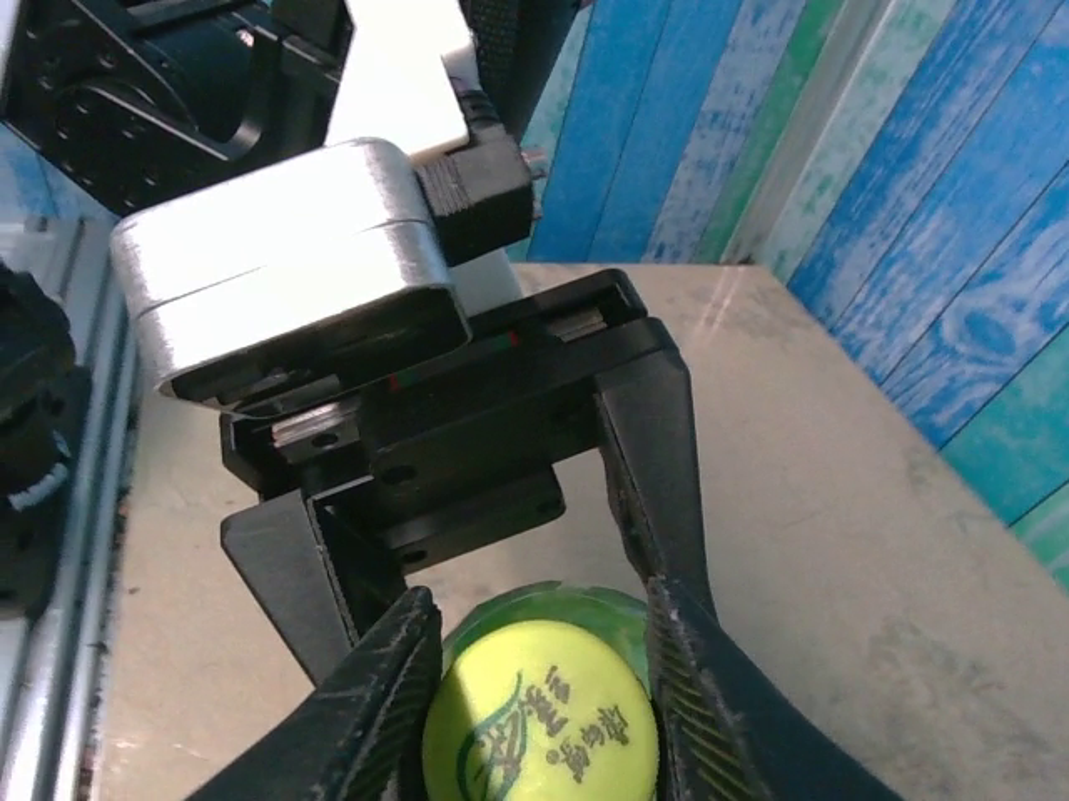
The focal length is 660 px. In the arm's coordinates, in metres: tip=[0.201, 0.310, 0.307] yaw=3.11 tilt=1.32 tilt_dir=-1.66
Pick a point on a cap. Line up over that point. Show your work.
Cap: at (538, 723)
Spot straight below the gripper: (544, 619)
Offset right in the picture ≈ -0.002 m
Offset up in the picture ≈ -0.017 m
Picture right, in the arm's axes = (cos(yaw), sin(yaw)) = (cos(3.11), sin(3.11)) = (-1.000, 0.032)
Picture up, in the arm's axes = (-sin(yaw), cos(yaw)) = (-0.032, -1.000)
Move = offset right · picture right + offset up · picture up = -0.002 · (-1.000, 0.032) + (-0.017) · (-0.032, -1.000) = (0.003, 0.017) m
Goal = tip + move = (0.201, 0.310) + (0.003, 0.017) = (0.204, 0.327) m
Length of the move = √(0.003² + 0.017²) = 0.017 m
Lined up before moving (within 0.02 m)? 0.017 < 0.02, so yes
